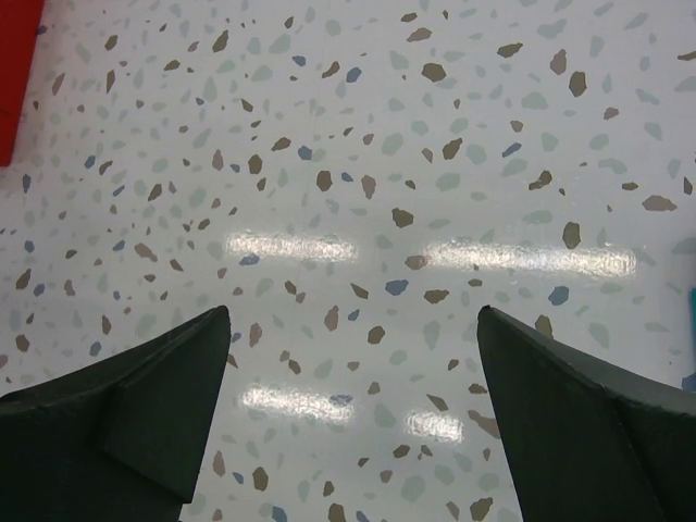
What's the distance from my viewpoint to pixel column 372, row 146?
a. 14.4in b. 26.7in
a
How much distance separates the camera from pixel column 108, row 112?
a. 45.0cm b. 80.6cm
a
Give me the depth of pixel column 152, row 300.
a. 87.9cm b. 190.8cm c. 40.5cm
c
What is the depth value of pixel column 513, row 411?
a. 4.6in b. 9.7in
a
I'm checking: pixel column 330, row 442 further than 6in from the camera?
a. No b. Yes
b
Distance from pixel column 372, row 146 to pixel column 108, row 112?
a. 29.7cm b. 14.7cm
a
